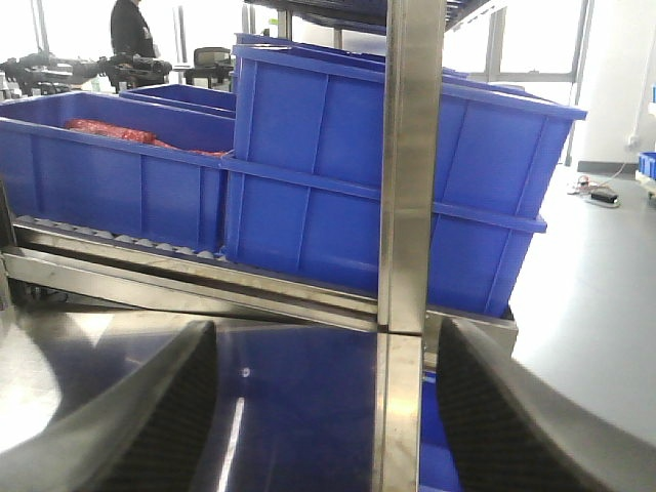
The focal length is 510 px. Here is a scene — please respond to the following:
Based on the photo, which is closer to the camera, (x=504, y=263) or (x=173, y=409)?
(x=173, y=409)

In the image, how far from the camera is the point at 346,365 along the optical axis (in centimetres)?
62.4

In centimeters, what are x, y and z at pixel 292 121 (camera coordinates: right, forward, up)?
(-5.1, 71.9, 15.4)

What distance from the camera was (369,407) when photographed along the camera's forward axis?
0.55m

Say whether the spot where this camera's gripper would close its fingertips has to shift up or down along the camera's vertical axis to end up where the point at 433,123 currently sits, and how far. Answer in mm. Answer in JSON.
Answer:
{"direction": "up", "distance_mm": 155}

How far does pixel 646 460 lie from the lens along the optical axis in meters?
0.07

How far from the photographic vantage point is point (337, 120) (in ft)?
2.31

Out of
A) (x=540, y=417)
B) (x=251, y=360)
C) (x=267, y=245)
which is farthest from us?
(x=267, y=245)

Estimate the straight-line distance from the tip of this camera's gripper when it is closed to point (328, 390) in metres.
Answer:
0.48

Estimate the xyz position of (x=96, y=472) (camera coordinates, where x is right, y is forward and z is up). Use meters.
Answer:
(-0.028, 0.062, -0.029)

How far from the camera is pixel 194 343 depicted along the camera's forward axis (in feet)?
0.33

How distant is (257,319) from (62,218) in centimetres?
43.2

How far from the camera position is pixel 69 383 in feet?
1.91

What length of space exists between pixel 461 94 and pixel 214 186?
40.3 cm

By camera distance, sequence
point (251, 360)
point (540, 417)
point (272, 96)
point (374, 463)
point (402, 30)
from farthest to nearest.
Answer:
point (272, 96), point (251, 360), point (402, 30), point (374, 463), point (540, 417)

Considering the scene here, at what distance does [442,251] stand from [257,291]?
28.2cm

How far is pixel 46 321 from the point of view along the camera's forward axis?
0.72 meters

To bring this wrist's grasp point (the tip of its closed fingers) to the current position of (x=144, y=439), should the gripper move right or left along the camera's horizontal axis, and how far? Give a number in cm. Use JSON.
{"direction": "left", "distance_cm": 2.7}

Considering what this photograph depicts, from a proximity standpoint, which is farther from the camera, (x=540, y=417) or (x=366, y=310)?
(x=366, y=310)

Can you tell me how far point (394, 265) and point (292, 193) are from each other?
0.20m

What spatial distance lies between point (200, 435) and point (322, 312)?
0.64 meters

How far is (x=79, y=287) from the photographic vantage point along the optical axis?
77.0cm

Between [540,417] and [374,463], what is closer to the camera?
[540,417]

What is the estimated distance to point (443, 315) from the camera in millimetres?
732

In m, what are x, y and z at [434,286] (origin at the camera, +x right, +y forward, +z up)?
(0.160, 0.769, -0.086)

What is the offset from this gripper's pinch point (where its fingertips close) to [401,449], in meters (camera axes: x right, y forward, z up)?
(0.070, 0.370, -0.181)

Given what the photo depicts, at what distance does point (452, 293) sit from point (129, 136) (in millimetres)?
736
